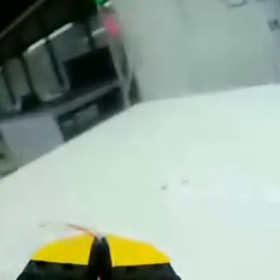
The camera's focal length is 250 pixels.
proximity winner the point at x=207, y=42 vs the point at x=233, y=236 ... The point at x=233, y=236.
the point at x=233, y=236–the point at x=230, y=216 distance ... 0.03 m.
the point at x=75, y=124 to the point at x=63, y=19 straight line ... 2.09 m.
